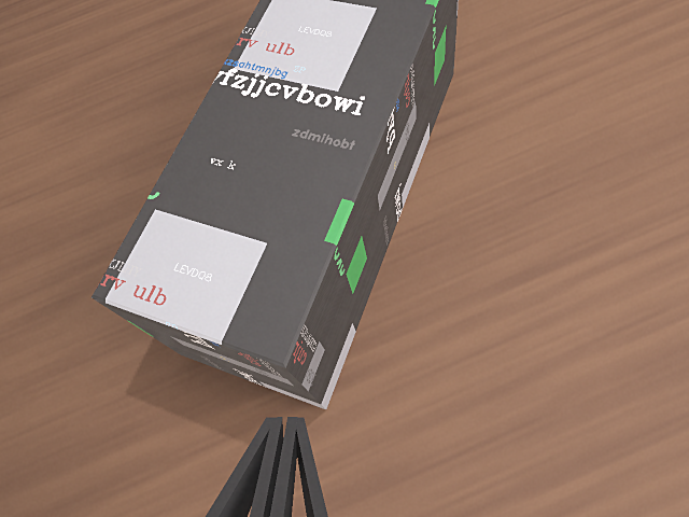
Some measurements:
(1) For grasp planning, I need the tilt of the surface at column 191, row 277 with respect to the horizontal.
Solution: about 0 degrees
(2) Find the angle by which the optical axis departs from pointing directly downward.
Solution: about 25 degrees
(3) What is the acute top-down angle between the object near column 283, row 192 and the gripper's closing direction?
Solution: about 69 degrees
